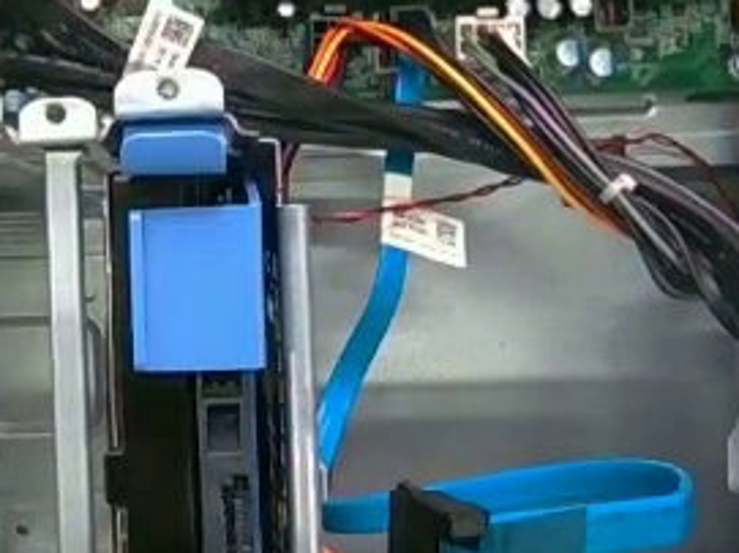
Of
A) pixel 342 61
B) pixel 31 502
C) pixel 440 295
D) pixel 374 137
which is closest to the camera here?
pixel 374 137

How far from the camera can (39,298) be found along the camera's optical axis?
0.315m

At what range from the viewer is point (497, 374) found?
13.54 inches

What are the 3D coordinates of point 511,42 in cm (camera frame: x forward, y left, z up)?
(29.9, -3.7, 6.3)

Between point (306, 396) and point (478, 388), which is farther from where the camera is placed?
point (478, 388)

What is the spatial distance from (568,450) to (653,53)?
12.2 cm

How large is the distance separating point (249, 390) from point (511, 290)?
0.178 metres

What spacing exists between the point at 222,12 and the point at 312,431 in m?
0.160

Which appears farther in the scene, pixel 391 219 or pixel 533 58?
pixel 533 58

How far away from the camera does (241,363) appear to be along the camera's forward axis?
6.84 inches

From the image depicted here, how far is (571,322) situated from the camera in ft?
1.138

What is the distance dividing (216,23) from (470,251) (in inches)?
4.12

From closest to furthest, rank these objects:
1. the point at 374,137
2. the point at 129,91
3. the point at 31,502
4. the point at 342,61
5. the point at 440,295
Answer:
the point at 129,91 → the point at 374,137 → the point at 342,61 → the point at 31,502 → the point at 440,295

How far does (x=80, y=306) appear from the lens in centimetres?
17.2

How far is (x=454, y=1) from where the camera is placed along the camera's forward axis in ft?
1.024

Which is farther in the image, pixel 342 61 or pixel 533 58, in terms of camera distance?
pixel 533 58

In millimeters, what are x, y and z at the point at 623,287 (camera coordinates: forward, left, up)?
(349, -76, -3)

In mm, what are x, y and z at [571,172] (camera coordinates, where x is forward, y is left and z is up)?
(269, -47, 25)

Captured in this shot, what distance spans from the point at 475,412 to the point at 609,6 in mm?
126

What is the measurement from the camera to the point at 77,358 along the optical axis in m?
0.172

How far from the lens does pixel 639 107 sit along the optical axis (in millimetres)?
333

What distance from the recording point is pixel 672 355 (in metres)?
0.351

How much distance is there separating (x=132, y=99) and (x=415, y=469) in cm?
20.1
